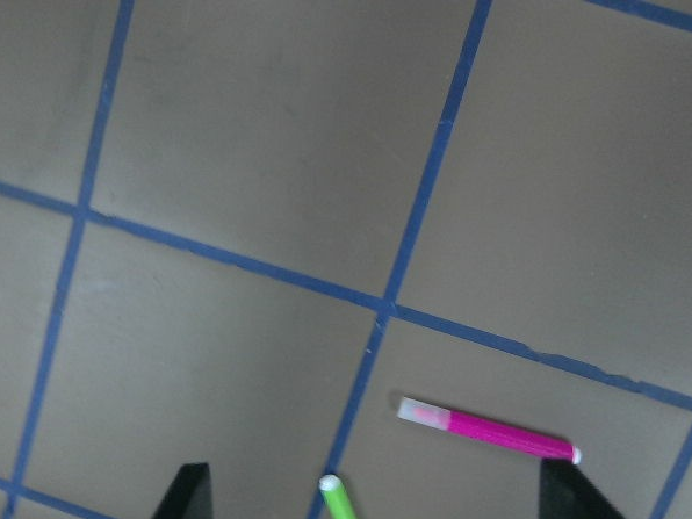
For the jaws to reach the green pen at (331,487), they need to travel 1.3 centimeters left, 12.4 centimeters down and 23.1 centimeters forward.
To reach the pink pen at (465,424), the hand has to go right.
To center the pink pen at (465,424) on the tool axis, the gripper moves 8.4 centimeters right and 7.3 centimeters down.
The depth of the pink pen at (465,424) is 39.2 centimeters.
